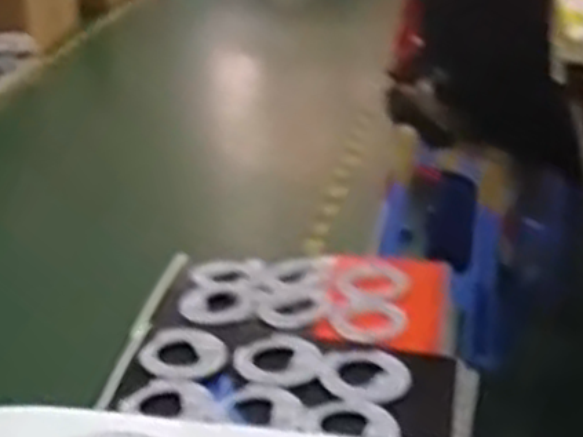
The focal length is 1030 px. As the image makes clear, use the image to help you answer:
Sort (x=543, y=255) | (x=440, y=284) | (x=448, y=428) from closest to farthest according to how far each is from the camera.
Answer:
(x=448, y=428) < (x=440, y=284) < (x=543, y=255)

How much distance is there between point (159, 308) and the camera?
1899 mm

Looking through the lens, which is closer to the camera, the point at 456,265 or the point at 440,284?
the point at 440,284

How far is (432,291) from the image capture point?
6.180 ft

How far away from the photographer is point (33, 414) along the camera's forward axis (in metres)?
0.817

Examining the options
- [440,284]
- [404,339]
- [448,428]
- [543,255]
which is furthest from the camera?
[543,255]

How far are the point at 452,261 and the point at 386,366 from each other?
647 mm

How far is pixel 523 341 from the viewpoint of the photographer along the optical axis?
7.266 feet

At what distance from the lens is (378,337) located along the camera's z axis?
176.4 cm

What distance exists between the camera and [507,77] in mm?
2039

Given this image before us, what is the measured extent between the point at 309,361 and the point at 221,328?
0.275 m

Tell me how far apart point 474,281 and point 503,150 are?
28.1 centimetres

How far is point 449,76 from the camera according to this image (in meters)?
1.998

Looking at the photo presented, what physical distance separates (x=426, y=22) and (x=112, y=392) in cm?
90.6

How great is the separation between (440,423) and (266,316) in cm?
46.3

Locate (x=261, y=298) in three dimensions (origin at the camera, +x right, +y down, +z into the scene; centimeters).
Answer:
(-5.6, 14.9, 192.4)

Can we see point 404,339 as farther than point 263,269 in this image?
No

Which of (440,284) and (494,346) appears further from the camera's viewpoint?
(494,346)

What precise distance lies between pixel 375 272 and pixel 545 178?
44.3 centimetres

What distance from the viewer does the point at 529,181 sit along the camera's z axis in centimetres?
212.5

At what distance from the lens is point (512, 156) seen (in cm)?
209.8

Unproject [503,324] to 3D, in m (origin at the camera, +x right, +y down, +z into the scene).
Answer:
(0.450, 0.226, 2.217)

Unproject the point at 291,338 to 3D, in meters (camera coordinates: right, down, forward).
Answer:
(0.000, 0.192, 1.655)
